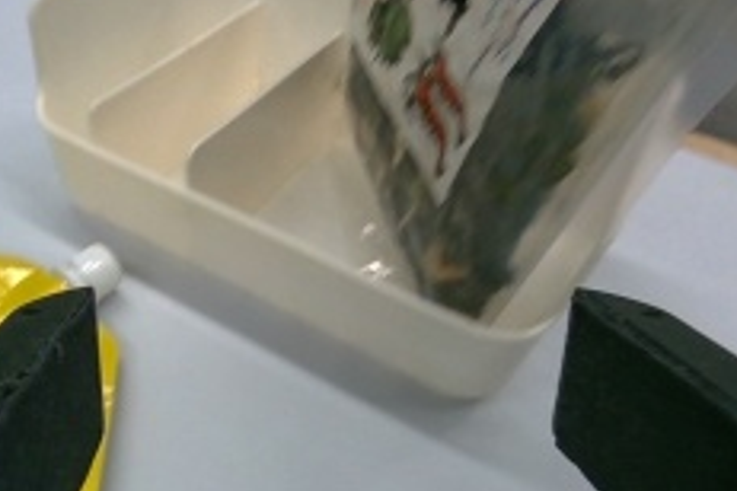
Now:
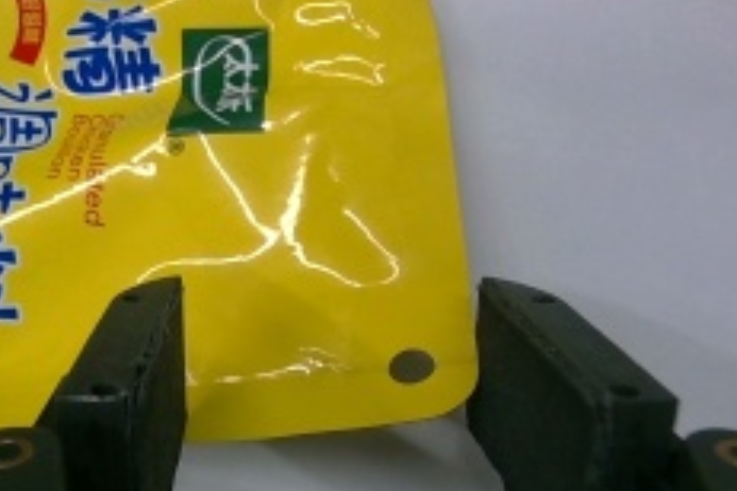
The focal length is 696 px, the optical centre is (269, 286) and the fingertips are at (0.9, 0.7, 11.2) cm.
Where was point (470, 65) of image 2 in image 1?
[138, 399]
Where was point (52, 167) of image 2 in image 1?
out of view
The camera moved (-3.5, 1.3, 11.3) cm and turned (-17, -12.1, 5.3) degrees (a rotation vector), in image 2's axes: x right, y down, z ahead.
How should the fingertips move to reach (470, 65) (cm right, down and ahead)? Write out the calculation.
In image 1: (138, 399)
Lens distortion: small
Without the rotation = (138, 399) rotated by (17, 12.1, -5.3) degrees = (289, 195)
Parallax in x = 289 − 470 = -181 px
Pixels from centre = 289 − 269 = 20 px
Depth = (focal length × move right − pixels from centre × move ahead) / parallax = (696 × (-3.5) − 20 × 11.3) / (-181) = (-2436 − 226) / (-181) = -2662 / (-181) = 14.7 cm
Right of the camera = (x − centre x) × depth / focal length = (470 − 269) × 14.7 / 696 = 4.2 cm
Down from the camera = (y − centre y) × depth / focal length = (65 − 286) × 14.7 / 696 = -4.7 cm
From the fingertips = (right, down, depth) − fingertips = (4.2, -4.7, 14.7) − (0.9, 0.7, 11.2) = (3.3, -5.4, 3.5) cm
Between the fingers? no
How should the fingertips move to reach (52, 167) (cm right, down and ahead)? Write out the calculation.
In image 1: out of view, so can't triangulate
Depth by eye ≈ 13.9 cm
Right of the camera = (x − centre x) × depth / focal length = (52 − 269) × 13.9 / 696 = -4.3 cm
Down from the camera = (y − centre y) × depth / focal length = (167 − 286) × 13.9 / 696 = -2.4 cm
From the fingertips = (right, down, depth) − fingertips = (-4.3, -2.4, 13.9) − (0.9, 0.7, 11.2) = (-5.2, -3.1, 2.7) cm
Between the fingers? no
